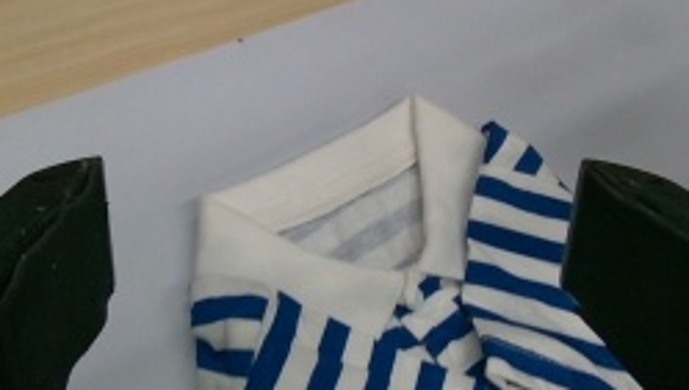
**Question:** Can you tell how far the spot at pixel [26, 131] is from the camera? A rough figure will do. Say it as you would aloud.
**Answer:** twenty-three centimetres

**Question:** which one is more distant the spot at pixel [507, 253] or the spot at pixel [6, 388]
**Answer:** the spot at pixel [507, 253]

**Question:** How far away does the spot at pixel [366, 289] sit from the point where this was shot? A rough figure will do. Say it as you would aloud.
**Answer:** twenty-two centimetres

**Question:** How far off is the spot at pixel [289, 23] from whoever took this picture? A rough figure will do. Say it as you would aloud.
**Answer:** twenty-nine centimetres

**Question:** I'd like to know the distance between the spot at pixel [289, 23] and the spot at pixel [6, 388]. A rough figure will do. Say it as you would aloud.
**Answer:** twenty-five centimetres

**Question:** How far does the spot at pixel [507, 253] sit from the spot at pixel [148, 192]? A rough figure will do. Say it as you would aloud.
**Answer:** fourteen centimetres

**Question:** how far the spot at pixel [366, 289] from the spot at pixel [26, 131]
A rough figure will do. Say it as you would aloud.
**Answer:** fifteen centimetres

